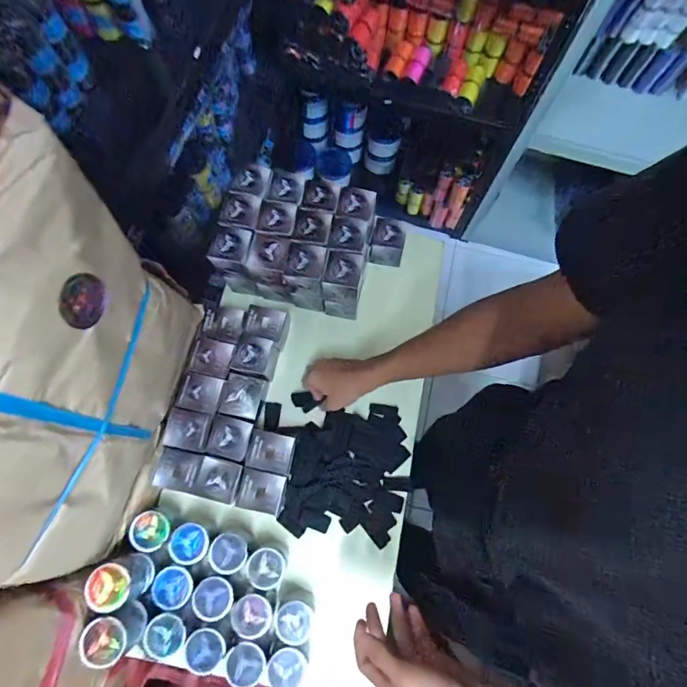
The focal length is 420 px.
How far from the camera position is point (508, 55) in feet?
3.533

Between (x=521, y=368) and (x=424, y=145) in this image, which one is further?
(x=424, y=145)

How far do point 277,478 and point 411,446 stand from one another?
0.751 feet

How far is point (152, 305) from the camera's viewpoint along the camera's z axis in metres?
0.503

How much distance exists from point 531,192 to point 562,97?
302 millimetres

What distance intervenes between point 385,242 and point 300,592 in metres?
0.593

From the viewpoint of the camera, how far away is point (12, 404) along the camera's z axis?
0.338 meters

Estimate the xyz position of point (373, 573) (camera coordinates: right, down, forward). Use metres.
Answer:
(0.049, 0.367, 0.659)

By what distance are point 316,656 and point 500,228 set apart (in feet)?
4.810

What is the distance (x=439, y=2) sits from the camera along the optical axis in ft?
3.342

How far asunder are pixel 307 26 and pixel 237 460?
1028 millimetres

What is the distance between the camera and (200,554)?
0.607 meters

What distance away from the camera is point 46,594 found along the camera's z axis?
18.75 inches

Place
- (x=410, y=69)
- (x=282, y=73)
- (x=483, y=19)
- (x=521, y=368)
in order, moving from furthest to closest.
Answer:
(x=282, y=73) > (x=410, y=69) > (x=483, y=19) > (x=521, y=368)

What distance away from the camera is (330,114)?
4.647ft

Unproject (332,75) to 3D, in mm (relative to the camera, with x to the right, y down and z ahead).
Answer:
(-30, -758, 1198)

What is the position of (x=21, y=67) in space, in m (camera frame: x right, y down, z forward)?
(-0.461, -0.395, 0.607)

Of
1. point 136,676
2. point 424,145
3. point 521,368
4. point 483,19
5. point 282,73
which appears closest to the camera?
point 521,368

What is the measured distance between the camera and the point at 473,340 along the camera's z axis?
0.507 meters

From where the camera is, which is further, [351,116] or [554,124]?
[351,116]

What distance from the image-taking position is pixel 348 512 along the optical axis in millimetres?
679

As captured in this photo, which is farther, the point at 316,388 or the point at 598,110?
the point at 598,110

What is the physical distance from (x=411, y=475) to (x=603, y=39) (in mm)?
1147
